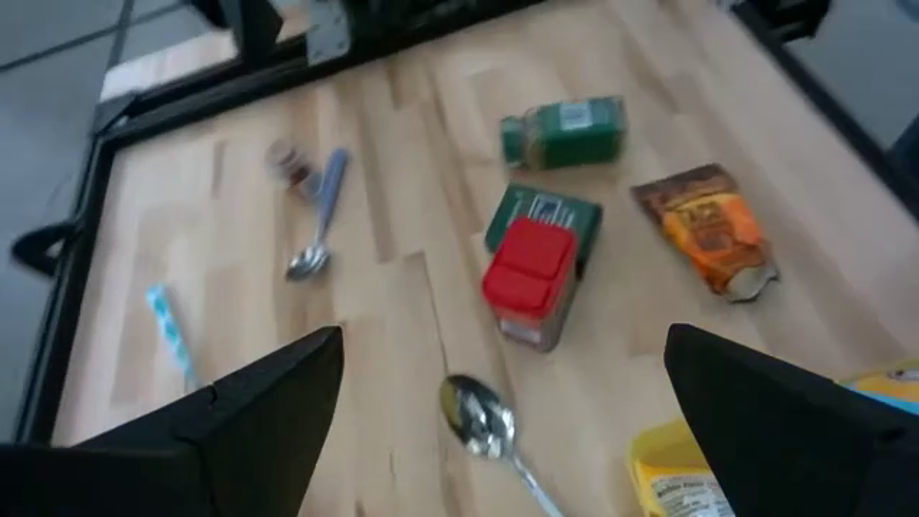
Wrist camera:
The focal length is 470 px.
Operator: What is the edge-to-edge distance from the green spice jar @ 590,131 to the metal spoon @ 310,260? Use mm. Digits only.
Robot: 169
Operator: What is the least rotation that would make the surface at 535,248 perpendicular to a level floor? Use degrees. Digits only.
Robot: 89
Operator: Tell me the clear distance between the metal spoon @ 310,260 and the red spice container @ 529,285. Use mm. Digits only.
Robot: 182
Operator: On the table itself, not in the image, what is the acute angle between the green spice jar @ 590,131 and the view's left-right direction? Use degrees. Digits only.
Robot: 1
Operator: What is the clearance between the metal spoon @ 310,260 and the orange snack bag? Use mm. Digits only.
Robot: 276
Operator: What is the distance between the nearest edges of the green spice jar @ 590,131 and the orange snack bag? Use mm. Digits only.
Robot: 31
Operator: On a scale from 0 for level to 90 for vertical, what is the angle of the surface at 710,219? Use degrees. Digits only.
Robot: 15
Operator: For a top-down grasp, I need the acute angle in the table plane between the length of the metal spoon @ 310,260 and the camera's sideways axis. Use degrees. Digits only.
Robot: 81
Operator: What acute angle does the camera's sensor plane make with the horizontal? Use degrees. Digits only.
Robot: 31
